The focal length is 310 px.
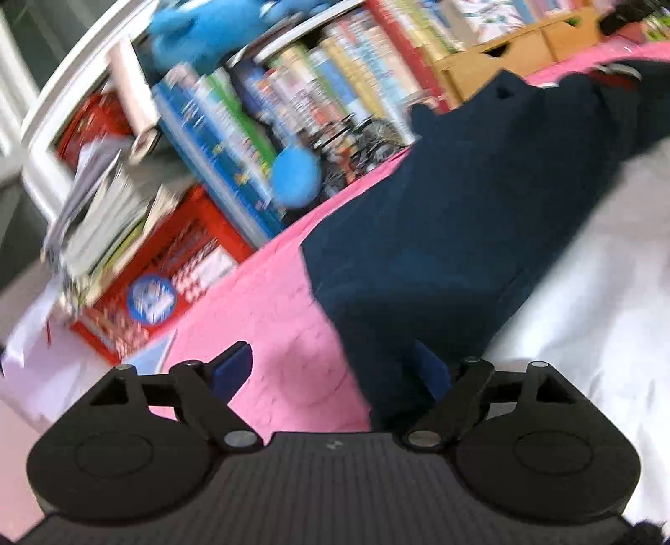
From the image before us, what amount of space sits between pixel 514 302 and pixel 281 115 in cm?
36.8

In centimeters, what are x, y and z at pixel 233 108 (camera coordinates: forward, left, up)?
(35.2, 12.9, 21.1)

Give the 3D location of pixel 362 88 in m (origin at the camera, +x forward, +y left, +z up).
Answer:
(0.398, -0.040, 0.265)

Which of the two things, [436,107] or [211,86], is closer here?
[211,86]

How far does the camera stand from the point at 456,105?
1.256 feet

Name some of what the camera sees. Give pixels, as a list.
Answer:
- navy garment (460, 218)

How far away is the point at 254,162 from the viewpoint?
0.38 meters

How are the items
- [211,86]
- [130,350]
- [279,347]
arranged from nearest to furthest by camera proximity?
[279,347]
[211,86]
[130,350]

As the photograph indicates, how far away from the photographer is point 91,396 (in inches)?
2.65

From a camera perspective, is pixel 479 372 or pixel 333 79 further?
pixel 333 79

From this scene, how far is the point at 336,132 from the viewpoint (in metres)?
0.41

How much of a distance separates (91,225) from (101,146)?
4.05 inches

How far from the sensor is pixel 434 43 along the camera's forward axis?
39.1cm

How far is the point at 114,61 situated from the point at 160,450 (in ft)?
1.52

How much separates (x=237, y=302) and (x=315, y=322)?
0.15m

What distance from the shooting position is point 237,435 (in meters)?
0.06

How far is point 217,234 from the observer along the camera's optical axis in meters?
0.39

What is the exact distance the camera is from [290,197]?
37.1 cm
